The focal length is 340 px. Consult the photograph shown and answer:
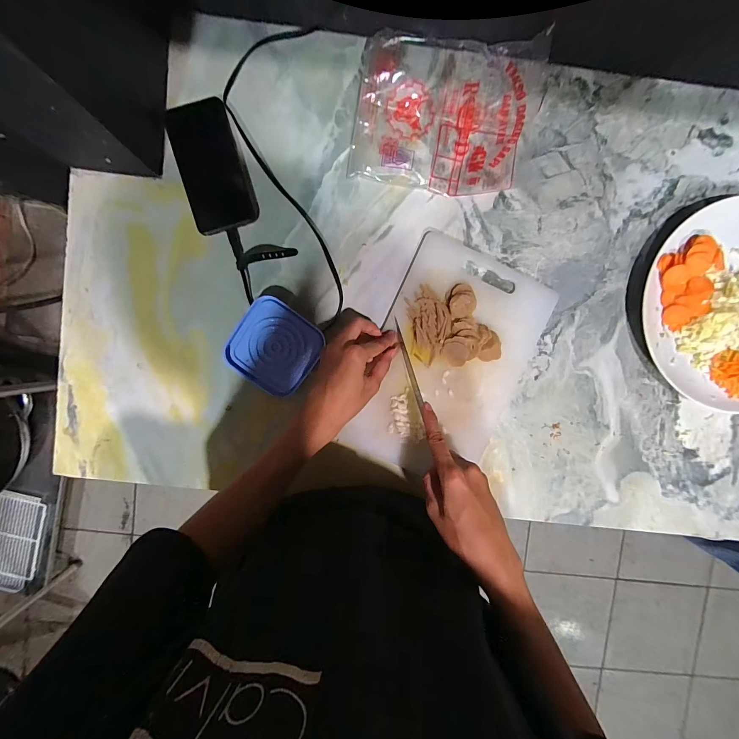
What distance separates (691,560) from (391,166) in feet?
5.95

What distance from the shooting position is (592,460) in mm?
461

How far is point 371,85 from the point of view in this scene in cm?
41.1

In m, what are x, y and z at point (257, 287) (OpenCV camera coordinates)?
(-0.145, -0.106, 0.436)

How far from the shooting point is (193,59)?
40.9 cm

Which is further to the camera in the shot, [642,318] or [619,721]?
[619,721]

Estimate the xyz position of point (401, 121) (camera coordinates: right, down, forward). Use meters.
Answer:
(0.040, -0.309, 0.419)

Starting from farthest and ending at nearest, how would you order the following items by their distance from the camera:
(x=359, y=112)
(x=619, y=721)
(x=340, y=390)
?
(x=619, y=721)
(x=359, y=112)
(x=340, y=390)

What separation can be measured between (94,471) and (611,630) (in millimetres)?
1835

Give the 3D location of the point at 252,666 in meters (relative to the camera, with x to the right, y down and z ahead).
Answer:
(-0.070, 0.176, 0.199)

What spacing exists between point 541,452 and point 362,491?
24.9 cm

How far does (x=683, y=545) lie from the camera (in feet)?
4.31

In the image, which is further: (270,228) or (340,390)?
(270,228)

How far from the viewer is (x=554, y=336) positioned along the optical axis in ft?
1.48

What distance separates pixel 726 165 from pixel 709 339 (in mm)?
228

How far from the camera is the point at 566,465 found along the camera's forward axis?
46.2 cm

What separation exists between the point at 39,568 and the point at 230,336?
4.403 feet

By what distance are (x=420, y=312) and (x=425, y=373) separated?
0.256 ft

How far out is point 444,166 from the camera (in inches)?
16.91

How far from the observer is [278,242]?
0.43m

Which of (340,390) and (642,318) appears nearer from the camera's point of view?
(340,390)

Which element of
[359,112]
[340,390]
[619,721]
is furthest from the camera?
[619,721]

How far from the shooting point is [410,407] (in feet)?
1.44
